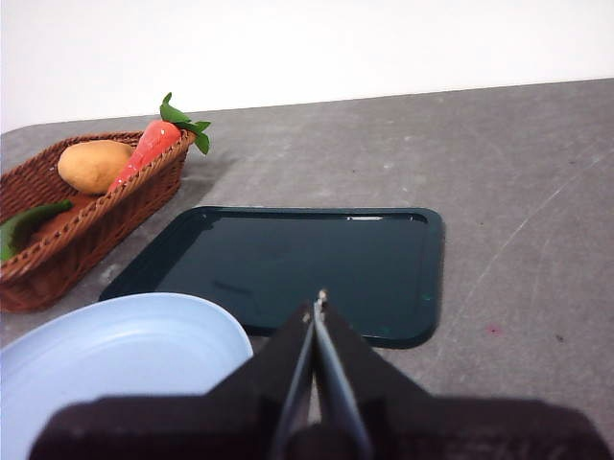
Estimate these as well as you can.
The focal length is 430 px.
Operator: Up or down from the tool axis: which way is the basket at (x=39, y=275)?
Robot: Down
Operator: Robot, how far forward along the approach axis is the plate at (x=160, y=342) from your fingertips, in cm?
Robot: 15.7 cm
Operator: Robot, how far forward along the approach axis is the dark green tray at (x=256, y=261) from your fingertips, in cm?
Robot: 23.2 cm
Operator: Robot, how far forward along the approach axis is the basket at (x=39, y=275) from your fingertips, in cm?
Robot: 20.0 cm
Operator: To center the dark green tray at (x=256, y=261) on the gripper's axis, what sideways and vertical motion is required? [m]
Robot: 0.050 m to the left, 0.088 m down
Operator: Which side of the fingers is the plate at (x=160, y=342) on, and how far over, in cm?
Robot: 11.1 cm to the left
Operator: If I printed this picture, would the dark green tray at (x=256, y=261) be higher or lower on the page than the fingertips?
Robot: Higher
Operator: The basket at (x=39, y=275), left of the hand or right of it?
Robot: Left
